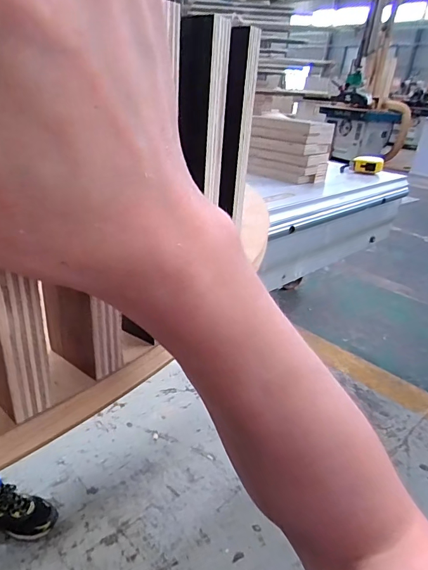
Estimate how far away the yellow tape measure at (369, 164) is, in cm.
98.3
